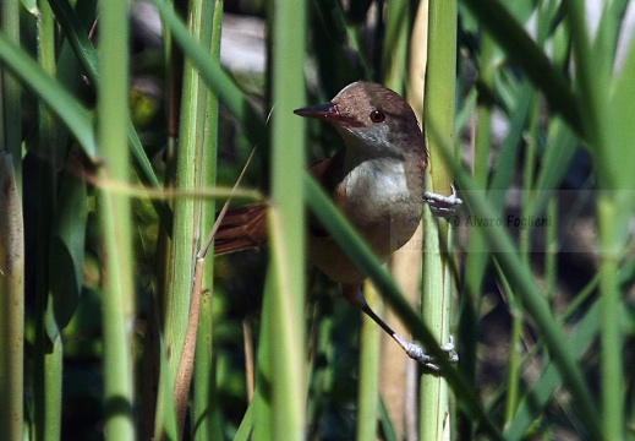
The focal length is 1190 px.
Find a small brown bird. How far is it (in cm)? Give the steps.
Location: (359, 191)
Edge pixels: (329, 277), (390, 91)
Apparent size = sqrt((390 - 329)**2 + (277 - 91)**2) = 196 px
Actual size ~ 7.0 cm
Depth = focal length * actual size / apparent size = 1190 * 7.0 / 196 = 42.5 cm
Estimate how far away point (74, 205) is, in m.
0.33
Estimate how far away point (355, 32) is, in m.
0.36
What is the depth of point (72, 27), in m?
0.30
